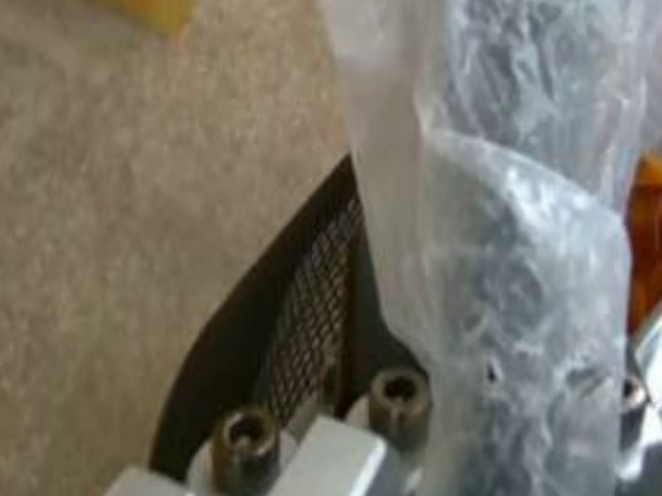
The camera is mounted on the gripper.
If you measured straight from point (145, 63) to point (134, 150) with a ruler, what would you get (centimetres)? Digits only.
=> 6.5
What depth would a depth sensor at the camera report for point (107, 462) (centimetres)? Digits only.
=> 42.0
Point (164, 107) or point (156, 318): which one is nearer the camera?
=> point (156, 318)
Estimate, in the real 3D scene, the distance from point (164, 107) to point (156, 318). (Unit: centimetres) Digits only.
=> 13.4
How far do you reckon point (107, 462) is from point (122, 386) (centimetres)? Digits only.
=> 3.5
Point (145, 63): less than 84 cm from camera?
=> yes
